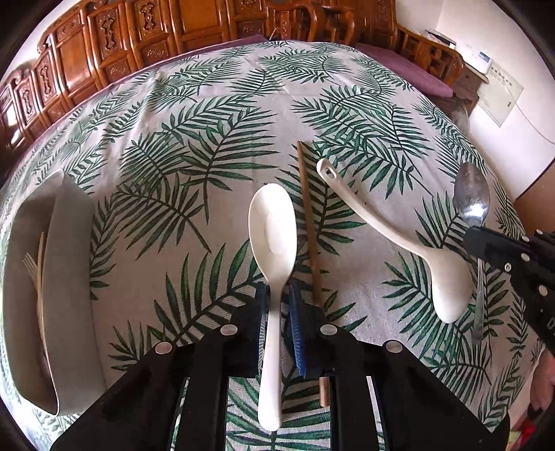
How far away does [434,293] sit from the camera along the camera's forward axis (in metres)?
0.120

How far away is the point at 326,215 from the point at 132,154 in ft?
0.699

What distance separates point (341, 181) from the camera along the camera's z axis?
0.509 feet

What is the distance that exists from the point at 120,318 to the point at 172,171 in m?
0.132

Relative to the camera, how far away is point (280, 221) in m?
0.144

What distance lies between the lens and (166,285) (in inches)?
5.10

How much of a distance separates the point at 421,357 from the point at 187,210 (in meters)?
0.207

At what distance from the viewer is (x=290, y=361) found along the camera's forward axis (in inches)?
4.40

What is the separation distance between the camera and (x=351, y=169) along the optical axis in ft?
0.570

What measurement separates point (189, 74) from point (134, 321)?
38.4cm

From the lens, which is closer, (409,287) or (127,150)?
(409,287)

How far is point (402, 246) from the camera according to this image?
0.467 feet

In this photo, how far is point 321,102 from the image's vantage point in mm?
222

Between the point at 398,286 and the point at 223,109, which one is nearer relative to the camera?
the point at 398,286

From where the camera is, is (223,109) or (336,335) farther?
(223,109)

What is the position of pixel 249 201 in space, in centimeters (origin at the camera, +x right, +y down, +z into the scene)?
(-2.1, -2.6, 15.7)

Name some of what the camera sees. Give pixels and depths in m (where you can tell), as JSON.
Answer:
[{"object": "fork", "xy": [31, 268]}, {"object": "single wooden chopstick", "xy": [310, 222], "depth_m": 0.151}, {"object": "grey utensil tray", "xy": [69, 263]}, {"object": "leaf-print cloth", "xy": [215, 145], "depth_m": 0.185}, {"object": "white plastic spoon", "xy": [273, 228], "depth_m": 0.144}, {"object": "white ceramic ladle", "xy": [399, 239], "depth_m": 0.143}]

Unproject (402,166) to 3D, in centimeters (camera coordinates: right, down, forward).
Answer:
(12.5, -7.0, 17.9)
